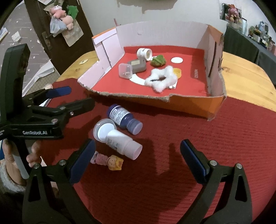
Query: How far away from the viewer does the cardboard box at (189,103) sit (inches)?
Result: ~4.8 inches
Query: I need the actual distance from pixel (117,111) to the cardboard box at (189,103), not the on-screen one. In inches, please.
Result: ~4.0 inches
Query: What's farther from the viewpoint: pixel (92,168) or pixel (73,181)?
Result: Pixel (92,168)
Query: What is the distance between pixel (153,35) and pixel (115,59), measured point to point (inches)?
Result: ~5.5 inches
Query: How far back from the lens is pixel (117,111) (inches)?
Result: ~6.2 inches
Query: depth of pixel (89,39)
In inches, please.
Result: ~49.6 inches
